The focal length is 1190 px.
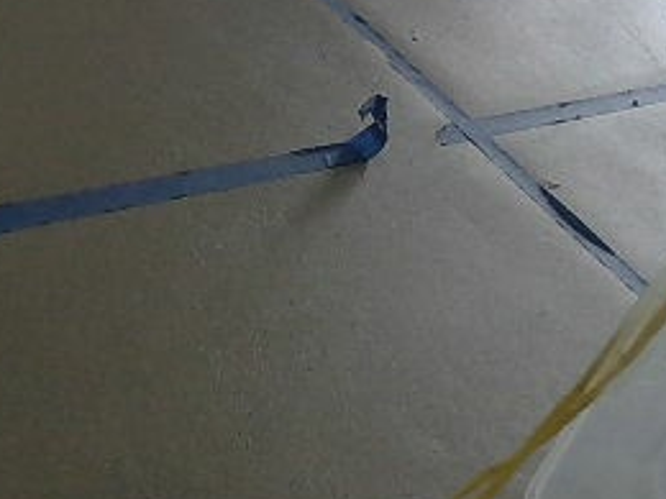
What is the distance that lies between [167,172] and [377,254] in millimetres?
68

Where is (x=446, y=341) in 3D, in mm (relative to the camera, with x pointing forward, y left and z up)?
(352, -34, -27)

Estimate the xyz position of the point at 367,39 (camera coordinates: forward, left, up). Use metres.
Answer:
(0.489, -0.014, 0.085)

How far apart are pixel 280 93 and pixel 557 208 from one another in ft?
0.36

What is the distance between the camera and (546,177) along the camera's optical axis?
1.476 feet

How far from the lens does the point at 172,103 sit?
39.8cm

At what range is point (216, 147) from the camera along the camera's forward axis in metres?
0.39

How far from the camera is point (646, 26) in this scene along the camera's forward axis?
0.61 metres

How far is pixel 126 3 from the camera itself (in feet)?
1.43

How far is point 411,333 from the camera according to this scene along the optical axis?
35.0 centimetres

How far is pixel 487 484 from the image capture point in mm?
309

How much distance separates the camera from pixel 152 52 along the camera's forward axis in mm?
419

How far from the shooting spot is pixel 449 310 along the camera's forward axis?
14.32 inches

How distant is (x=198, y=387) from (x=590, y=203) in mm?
201

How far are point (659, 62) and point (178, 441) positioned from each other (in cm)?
37.7

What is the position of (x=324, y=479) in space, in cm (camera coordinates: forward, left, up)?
(29.4, 0.2, -5.7)

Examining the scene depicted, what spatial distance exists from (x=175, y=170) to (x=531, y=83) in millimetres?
197
